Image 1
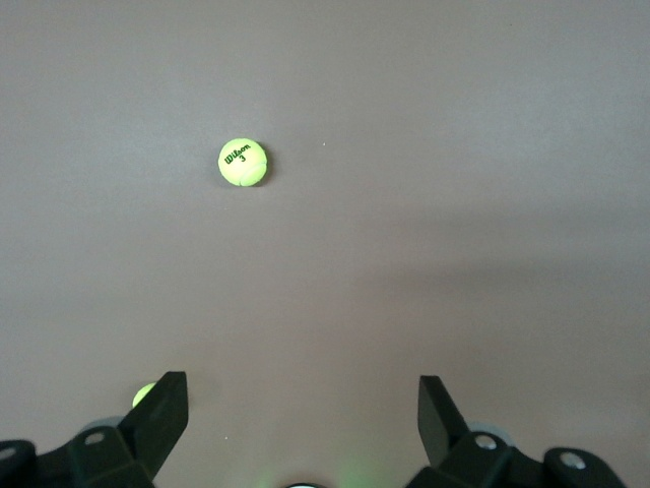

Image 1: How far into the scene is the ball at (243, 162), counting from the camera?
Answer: 21.7 inches
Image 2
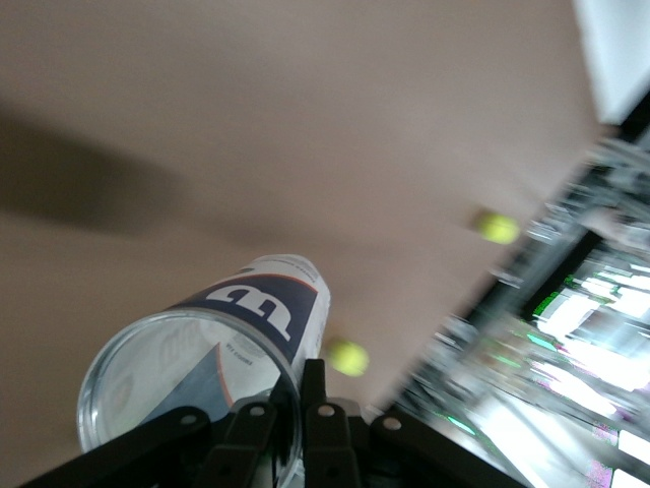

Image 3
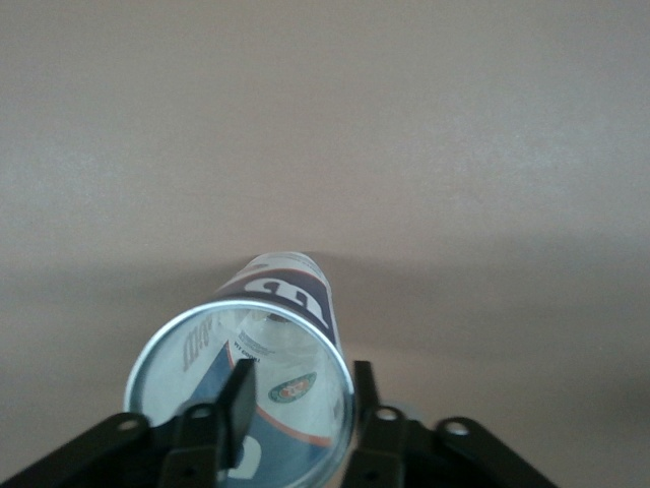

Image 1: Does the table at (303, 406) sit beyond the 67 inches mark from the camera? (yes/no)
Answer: no
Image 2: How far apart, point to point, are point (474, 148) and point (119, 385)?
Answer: 26.0 inches
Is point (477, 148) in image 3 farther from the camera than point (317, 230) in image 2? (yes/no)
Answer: no
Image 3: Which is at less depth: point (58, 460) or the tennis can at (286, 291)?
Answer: point (58, 460)
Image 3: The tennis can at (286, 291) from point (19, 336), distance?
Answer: 11.3 inches
